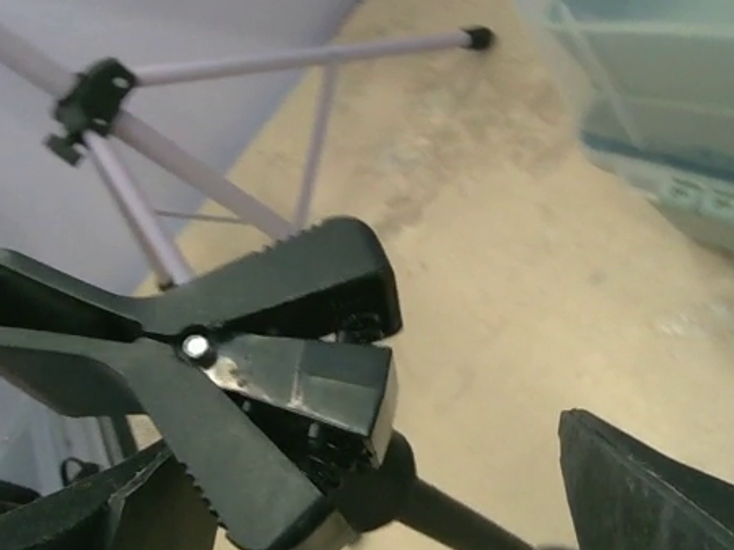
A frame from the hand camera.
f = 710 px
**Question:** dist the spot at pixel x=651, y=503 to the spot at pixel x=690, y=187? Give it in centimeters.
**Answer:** About 22.9 centimeters.

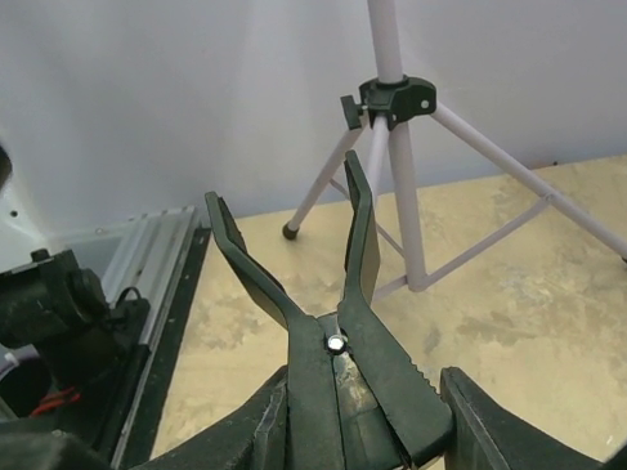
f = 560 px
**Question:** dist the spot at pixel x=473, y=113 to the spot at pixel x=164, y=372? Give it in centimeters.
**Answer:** About 49.4 centimeters.

